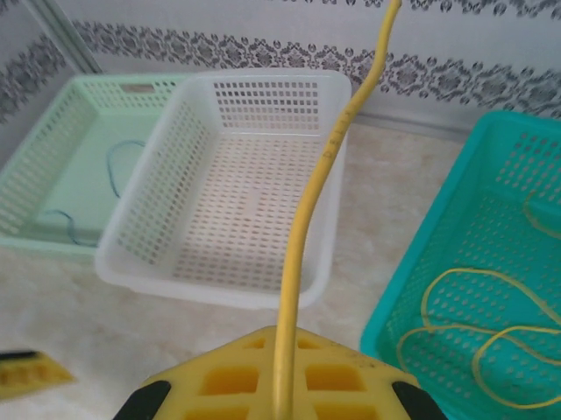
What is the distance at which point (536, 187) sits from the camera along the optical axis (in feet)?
1.420

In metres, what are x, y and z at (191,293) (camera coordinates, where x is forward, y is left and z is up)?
(0.345, 0.089, -0.080)

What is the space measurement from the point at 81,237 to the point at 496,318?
1.892ft

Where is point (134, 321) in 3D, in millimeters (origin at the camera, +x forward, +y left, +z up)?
(448, 191, -141)

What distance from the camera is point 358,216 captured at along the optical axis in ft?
1.576

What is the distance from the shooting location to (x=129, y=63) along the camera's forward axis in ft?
2.410

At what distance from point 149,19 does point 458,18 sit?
1.665 feet

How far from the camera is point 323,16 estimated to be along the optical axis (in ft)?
1.599

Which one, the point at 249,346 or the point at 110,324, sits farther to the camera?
the point at 110,324

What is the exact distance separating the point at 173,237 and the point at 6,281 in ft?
0.879

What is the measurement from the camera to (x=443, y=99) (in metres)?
0.522

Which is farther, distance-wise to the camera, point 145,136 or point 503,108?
point 145,136

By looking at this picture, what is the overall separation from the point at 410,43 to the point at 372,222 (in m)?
0.253

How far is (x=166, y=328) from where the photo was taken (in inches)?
17.20

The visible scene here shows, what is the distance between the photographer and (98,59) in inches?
30.09

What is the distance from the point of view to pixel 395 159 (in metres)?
0.522

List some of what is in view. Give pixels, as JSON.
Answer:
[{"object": "yellow cable", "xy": [300, 226]}]

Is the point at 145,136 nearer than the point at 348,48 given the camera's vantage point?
No
